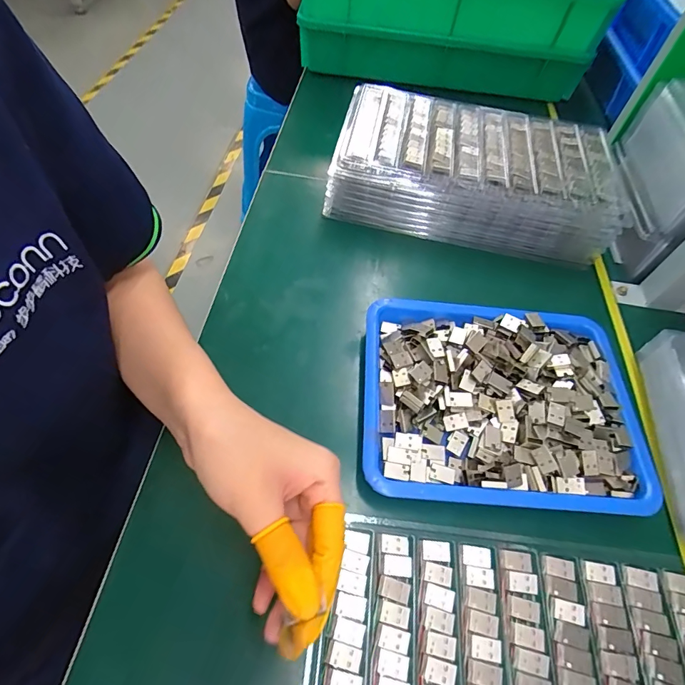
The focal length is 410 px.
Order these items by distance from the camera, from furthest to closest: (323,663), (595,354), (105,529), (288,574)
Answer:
(595,354) → (105,529) → (323,663) → (288,574)

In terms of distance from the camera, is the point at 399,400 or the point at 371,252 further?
the point at 371,252

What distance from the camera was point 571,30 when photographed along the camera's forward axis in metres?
0.61

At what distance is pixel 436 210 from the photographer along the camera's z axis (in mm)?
441

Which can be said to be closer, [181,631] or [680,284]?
[181,631]

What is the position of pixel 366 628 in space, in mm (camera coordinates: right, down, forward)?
(15, 175, 253)

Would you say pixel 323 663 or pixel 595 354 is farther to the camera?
pixel 595 354

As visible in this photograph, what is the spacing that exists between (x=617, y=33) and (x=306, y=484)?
0.71 m

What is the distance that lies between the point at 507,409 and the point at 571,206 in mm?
224

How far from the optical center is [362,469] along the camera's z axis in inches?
11.46

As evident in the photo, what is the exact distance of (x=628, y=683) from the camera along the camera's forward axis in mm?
247

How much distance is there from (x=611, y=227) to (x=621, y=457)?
0.23 m

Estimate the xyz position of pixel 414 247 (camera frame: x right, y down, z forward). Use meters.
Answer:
(0.081, -0.106, 0.466)

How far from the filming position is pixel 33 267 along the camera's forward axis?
207 millimetres

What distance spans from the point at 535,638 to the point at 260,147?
1.38 meters

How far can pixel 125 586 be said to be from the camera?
0.27 meters

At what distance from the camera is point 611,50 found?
54.3 cm

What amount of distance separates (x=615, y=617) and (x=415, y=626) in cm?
13.1

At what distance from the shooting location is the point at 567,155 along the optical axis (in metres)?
0.44

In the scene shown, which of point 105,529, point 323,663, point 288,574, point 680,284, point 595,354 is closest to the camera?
point 288,574

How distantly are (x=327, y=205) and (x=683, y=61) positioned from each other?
0.43 metres

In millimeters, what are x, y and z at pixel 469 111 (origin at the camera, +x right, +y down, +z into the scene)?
(146, -266, 477)

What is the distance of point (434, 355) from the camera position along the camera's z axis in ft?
1.12
